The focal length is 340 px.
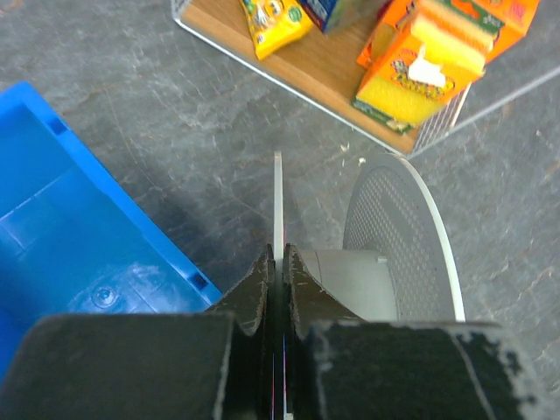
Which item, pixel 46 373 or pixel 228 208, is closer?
pixel 46 373

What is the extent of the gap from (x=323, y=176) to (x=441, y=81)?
144 mm

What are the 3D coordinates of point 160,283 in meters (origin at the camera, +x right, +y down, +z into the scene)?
(-0.115, 0.066, 0.314)

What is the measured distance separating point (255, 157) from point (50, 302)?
228 mm

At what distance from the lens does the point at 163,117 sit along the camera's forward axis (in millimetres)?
345

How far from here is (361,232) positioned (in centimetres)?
22.0

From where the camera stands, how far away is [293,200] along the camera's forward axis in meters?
0.361

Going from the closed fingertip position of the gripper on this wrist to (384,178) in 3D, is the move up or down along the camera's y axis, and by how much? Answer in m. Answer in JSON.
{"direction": "up", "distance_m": 0.037}

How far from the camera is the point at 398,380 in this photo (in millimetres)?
30

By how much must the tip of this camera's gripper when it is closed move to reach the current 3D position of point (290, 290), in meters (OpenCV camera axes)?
(0.004, 0.003, -0.052)

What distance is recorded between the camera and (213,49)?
14.62 inches

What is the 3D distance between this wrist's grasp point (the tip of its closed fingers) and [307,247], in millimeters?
209

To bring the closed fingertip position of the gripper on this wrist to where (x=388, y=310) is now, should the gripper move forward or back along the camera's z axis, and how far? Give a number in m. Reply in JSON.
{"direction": "forward", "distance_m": 0.021}

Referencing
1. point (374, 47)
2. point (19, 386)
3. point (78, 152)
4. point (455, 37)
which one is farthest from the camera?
point (374, 47)

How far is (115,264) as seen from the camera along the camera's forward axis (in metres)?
0.309

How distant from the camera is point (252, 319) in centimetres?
7.4

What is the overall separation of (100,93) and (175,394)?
37.6cm

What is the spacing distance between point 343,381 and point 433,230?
0.391 ft

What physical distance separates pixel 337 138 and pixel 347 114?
0.097ft

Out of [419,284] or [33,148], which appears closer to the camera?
[419,284]

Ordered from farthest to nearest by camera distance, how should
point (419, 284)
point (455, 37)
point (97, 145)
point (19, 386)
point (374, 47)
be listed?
point (374, 47) → point (97, 145) → point (455, 37) → point (419, 284) → point (19, 386)

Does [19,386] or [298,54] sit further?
[298,54]

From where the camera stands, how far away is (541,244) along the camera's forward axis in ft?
1.394

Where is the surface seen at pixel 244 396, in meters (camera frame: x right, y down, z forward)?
(-0.006, 0.027, 0.050)

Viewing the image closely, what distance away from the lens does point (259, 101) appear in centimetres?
37.3

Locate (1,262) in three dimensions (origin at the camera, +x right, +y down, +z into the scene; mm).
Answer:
(-241, 44, 288)

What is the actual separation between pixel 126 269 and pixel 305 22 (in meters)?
0.302
